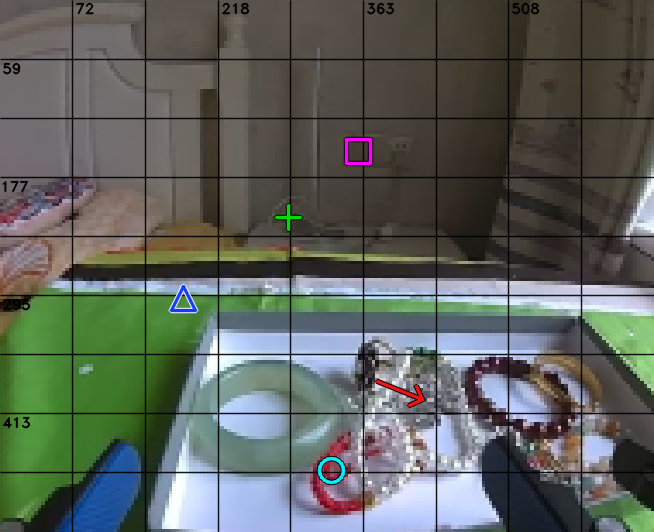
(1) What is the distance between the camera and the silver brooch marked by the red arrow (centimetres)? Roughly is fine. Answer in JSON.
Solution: {"estimate_cm": 23}
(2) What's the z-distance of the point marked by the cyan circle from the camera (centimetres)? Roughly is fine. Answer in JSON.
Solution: {"estimate_cm": 18}
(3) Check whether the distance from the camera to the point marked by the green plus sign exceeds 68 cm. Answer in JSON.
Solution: {"estimate": true}
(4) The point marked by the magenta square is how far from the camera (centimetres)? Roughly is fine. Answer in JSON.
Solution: {"estimate_cm": 105}
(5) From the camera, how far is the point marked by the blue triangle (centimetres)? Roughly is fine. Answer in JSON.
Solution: {"estimate_cm": 36}
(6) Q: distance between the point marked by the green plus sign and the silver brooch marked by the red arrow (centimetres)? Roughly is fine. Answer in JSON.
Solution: {"estimate_cm": 86}
